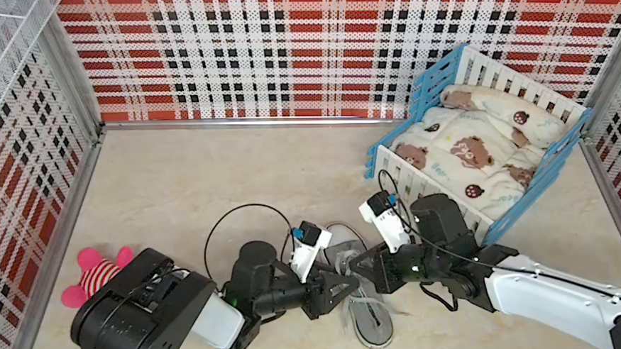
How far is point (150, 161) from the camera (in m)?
1.158
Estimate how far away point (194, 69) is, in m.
1.190
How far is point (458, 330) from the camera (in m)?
0.917
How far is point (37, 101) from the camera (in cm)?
105.7
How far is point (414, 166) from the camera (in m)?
1.034
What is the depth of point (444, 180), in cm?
101.2
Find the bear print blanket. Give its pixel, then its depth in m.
(487, 147), 1.041 m
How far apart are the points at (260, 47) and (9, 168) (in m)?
0.548
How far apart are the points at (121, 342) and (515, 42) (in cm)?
97.6
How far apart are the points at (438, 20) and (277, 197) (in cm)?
50.1
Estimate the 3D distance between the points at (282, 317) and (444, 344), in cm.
28.7
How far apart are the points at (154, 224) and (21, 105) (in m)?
0.339
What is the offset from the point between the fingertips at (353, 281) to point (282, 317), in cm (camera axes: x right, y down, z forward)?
-12.0, 5.1, -4.2
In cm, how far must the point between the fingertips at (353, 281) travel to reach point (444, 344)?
19.2
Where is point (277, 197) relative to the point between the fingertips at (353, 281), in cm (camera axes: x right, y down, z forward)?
-14.6, -13.5, 20.2
